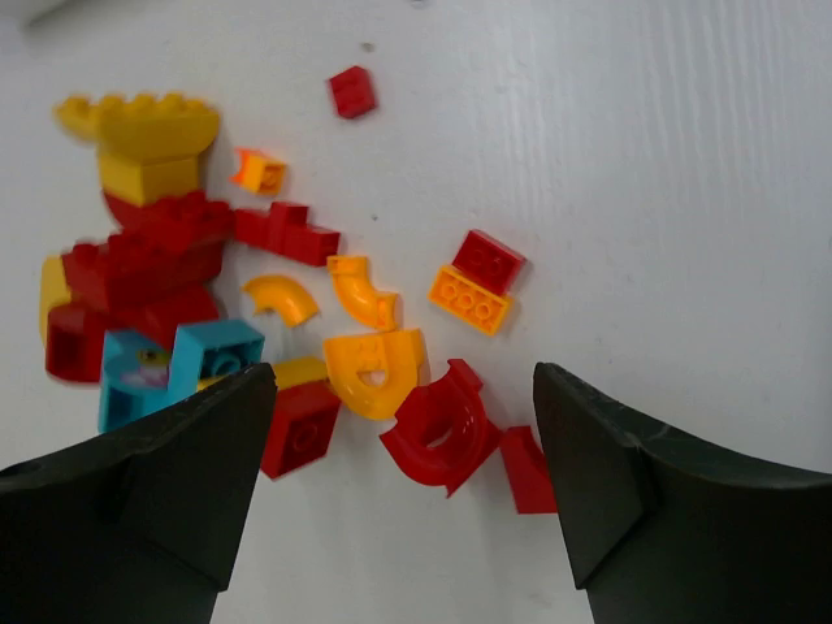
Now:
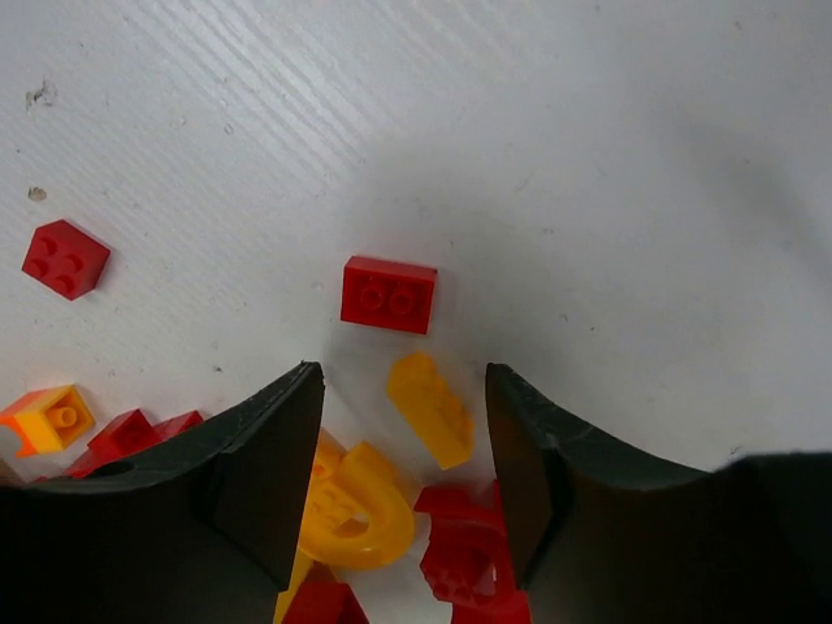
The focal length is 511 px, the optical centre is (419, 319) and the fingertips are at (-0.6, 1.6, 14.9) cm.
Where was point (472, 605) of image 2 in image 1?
[408, 450]
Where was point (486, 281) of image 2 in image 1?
[567, 284]
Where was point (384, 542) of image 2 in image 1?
[380, 403]
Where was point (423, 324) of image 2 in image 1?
[500, 289]
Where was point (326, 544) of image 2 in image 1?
[346, 377]
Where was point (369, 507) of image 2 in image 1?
[391, 371]
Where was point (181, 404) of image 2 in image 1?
[335, 222]
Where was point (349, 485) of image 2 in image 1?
[389, 348]
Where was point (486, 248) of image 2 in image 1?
[584, 263]
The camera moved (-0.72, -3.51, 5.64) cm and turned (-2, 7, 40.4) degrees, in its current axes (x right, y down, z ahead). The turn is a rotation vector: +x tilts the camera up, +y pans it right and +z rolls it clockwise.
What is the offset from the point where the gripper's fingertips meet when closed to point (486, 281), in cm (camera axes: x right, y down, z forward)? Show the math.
In image 1: (567, 284)
Lens distortion: small
With the camera's turn undone = (567, 284) rotated by (2, -7, -40.4) degrees = (444, 203)
Disparity in y = 203 - 281 = -78 px
Pixels from centre = 203 - 319 = -116 px
Depth = (focal length * move down - pixels from centre * move ahead) / disparity = (511 * (-3.51) - (-116) * 5.64) / (-78) = (-1793.61 - (-654.24)) / (-78) = -1139.37 / (-78) = 14.6 cm
Right of the camera = (x - centre x) * depth / focal length = (486 - 419) * 14.6 / 511 = 1.9 cm
Down from the camera = (y - centre y) * depth / focal length = (281 - 319) * 14.6 / 511 = -1.1 cm
Offset = (right, down, depth) - fingertips = (1.9, -1.1, 14.6) - (-0.6, 1.6, 14.9) = (2.5, -2.7, -0.3) cm
Between the fingers? no
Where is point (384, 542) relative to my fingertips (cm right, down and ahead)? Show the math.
In image 1: (380, 403)
Lens distortion: small
With the camera's turn undone = (380, 403) rotated by (2, -7, -40.4) degrees = (380, 413)
Disparity in y = 413 - 542 = -129 px
Pixels from centre = 413 - 319 = 94 px
Depth = (focal length * move down - pixels from centre * move ahead) / disparity = (511 * (-3.51) - 94 * 5.64) / (-129) = (-1793.61 - 530.16) / (-129) = -2323.77 / (-129) = 18.0 cm
Right of the camera = (x - centre x) * depth / focal length = (384 - 419) * 18.0 / 511 = -1.2 cm
Down from the camera = (y - centre y) * depth / focal length = (542 - 319) * 18.0 / 511 = 7.9 cm
Offset = (right, down, depth) - fingertips = (-1.2, 7.9, 18.0) - (-0.6, 1.6, 14.9) = (-0.6, 6.3, 3.1) cm
Between the fingers? no
